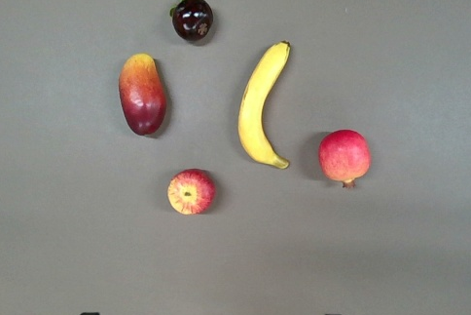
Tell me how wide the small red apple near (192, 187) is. 7.0 centimeters
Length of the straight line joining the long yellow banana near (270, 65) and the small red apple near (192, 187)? 21.5 centimeters
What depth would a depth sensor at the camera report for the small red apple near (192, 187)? 56.2 centimeters
